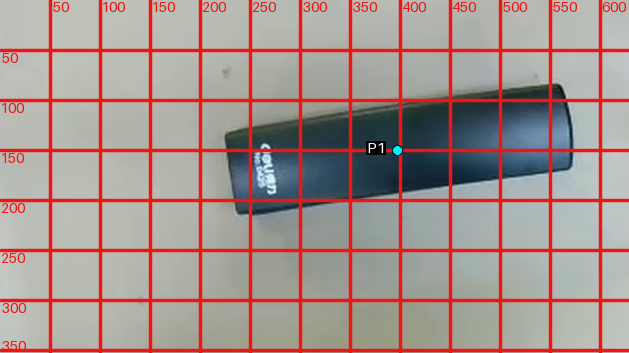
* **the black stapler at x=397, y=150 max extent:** 11.1 cm.
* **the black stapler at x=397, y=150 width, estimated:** 2.7 cm.
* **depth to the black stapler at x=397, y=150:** 19.4 cm.
